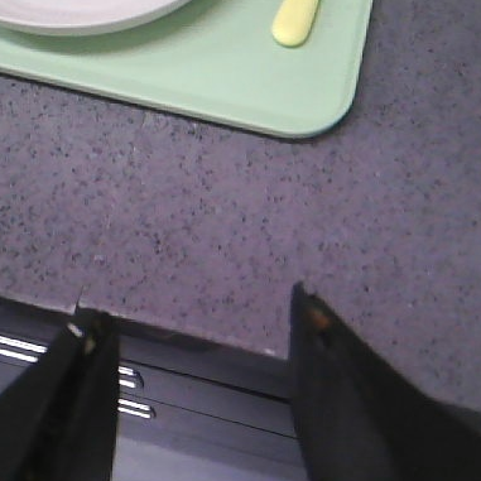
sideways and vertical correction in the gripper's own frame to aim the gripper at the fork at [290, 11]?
Right: 57 mm / up: 34 mm.

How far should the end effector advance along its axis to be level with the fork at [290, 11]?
292 mm.

